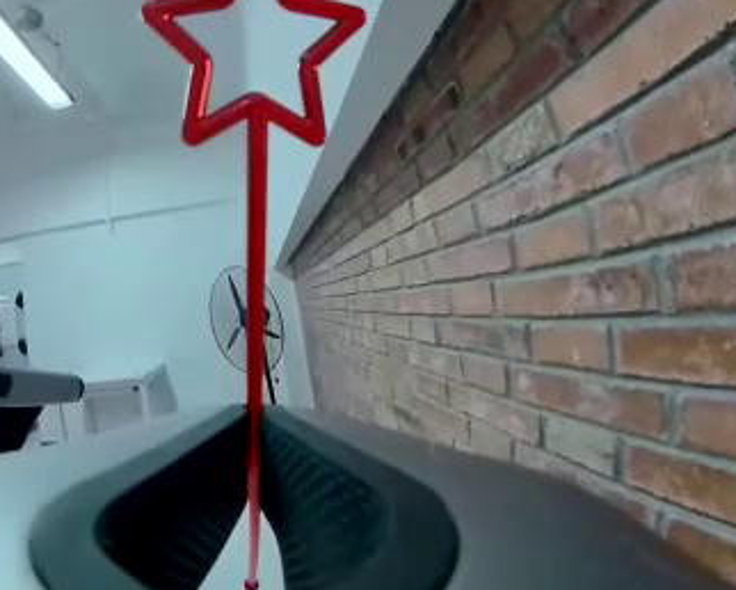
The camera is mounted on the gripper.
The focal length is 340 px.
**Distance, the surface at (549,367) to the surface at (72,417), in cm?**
354

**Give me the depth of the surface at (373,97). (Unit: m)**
0.52

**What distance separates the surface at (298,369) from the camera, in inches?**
115

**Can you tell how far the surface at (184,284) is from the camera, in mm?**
2733

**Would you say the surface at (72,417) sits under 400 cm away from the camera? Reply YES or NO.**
YES

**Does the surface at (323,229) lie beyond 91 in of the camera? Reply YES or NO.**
NO

